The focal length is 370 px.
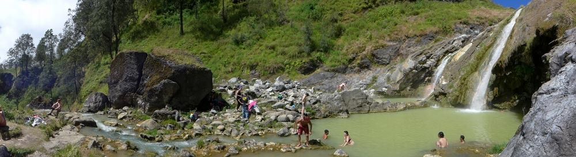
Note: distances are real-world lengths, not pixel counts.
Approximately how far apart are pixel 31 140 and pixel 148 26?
47.9 metres

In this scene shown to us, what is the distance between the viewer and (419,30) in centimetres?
3769

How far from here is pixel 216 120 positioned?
63.6ft

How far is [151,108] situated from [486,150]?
715 inches

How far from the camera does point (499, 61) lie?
68.0 feet

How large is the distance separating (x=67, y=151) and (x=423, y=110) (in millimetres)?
18883

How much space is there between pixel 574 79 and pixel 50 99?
57.5 m

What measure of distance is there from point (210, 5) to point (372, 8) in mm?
25845

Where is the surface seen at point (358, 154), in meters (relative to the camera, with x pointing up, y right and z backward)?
(-2.60, 2.39, -12.67)

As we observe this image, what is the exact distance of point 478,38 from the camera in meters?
28.7

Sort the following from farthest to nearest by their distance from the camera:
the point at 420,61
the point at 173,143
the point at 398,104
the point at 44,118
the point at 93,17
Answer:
the point at 93,17 > the point at 420,61 > the point at 398,104 > the point at 44,118 > the point at 173,143

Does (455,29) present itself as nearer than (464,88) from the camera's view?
No

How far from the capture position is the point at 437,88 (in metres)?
25.2

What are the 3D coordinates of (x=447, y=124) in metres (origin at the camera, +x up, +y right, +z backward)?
(-2.18, 7.56, -17.67)

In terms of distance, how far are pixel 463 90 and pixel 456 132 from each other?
8.89 m

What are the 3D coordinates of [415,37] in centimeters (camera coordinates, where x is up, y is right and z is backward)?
(406, 1261, -3709)

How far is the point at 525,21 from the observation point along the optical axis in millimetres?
20406

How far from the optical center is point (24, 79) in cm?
7856

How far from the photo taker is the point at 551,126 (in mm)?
7617

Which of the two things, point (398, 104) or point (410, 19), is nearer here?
point (398, 104)

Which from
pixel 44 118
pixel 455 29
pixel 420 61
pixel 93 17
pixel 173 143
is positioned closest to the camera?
pixel 173 143

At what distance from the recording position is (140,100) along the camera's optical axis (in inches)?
939

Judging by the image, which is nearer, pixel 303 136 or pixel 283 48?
pixel 303 136
